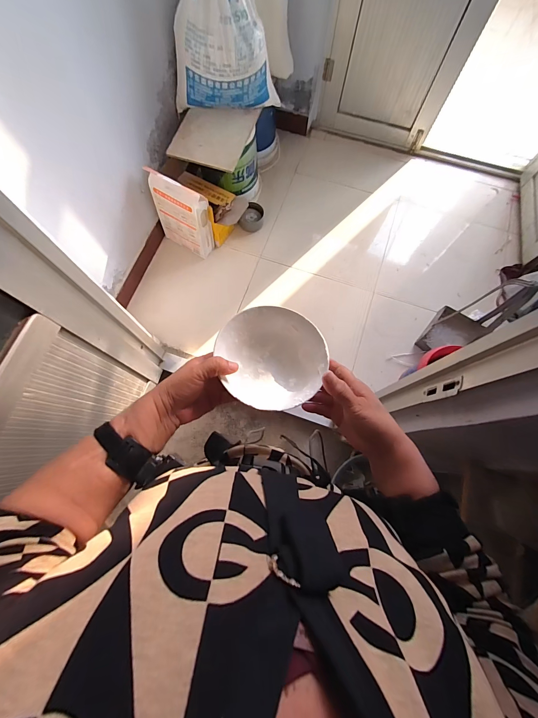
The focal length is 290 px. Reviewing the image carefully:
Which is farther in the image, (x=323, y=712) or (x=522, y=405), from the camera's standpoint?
(x=522, y=405)

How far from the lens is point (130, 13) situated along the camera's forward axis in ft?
3.132

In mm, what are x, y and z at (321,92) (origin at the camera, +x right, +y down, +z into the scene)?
(286, -1463, 1611)

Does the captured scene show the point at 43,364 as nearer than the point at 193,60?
Yes

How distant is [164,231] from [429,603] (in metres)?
1.752

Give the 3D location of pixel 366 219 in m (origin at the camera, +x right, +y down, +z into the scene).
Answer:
(0.537, -0.771, 1.620)

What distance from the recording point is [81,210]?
1.081 meters

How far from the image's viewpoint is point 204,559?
7.67 inches

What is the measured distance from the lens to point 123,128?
3.672 ft

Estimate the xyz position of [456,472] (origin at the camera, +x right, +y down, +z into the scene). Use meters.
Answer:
(0.453, 0.273, 0.707)

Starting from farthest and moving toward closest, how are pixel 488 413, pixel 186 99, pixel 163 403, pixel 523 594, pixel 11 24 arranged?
pixel 186 99, pixel 11 24, pixel 523 594, pixel 488 413, pixel 163 403

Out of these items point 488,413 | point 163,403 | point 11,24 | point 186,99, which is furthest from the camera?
point 186,99

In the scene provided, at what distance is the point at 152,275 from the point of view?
1.548 m

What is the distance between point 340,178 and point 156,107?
104.7 centimetres

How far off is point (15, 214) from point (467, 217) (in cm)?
206.6

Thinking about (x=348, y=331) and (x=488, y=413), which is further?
(x=348, y=331)

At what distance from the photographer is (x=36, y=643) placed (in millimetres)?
145

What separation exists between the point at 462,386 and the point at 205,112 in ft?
5.004

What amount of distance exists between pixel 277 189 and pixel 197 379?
171.4cm

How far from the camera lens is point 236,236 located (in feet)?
5.307

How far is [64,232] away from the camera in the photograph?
3.373 ft

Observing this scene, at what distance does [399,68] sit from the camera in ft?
4.703

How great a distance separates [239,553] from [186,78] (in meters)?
1.665
